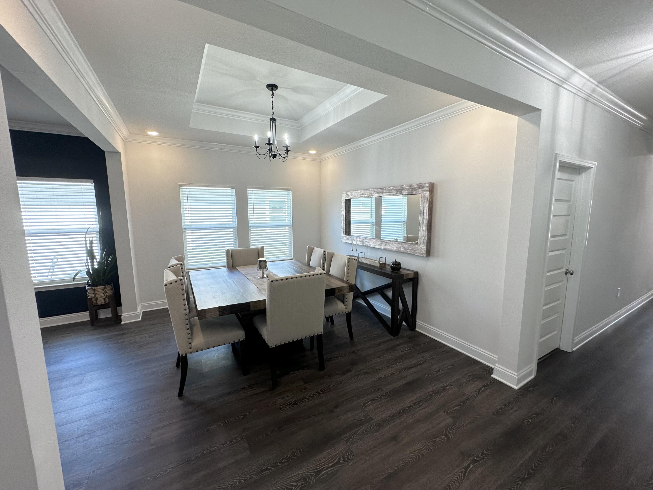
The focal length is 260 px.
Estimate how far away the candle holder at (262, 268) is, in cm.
338.3
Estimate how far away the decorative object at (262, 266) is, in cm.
338.3
